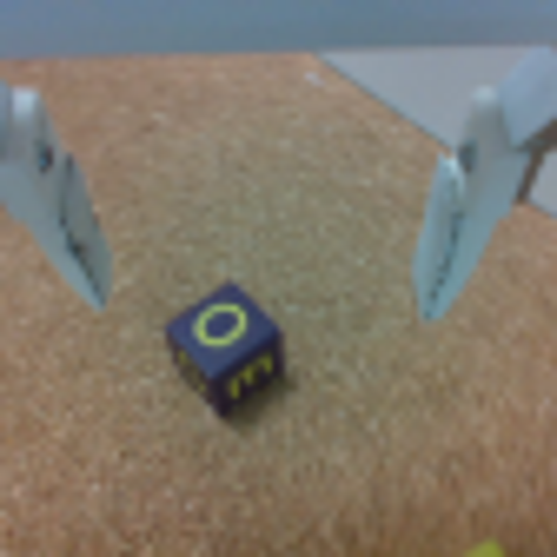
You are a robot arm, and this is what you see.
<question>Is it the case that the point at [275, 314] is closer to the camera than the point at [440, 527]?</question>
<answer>no</answer>
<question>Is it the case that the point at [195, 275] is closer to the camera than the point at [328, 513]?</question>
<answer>no</answer>
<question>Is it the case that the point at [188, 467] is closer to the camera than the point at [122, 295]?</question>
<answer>yes</answer>
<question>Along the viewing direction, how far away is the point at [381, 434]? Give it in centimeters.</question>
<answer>29cm</answer>
